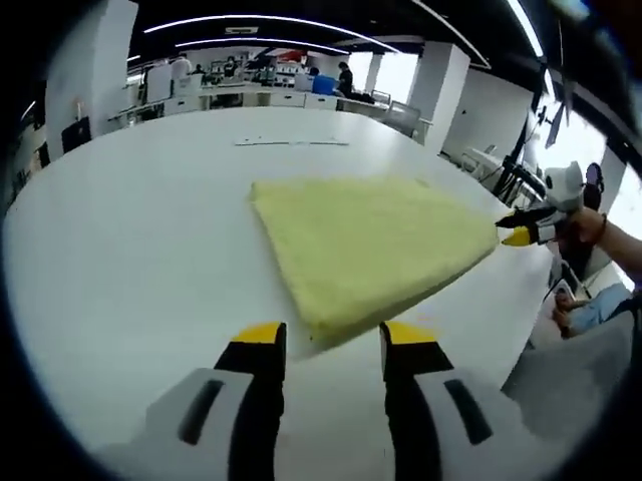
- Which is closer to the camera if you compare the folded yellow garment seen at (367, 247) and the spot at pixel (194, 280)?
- The spot at pixel (194, 280).
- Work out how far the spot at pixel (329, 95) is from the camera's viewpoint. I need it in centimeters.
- Approx. 216 cm.
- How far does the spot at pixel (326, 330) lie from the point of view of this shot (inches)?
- Approx. 6 in.
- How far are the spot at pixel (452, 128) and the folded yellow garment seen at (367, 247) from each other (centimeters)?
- Approx. 517 cm.
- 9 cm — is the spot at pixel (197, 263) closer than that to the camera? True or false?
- False.
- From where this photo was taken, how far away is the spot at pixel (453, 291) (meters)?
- Approx. 0.21 m.
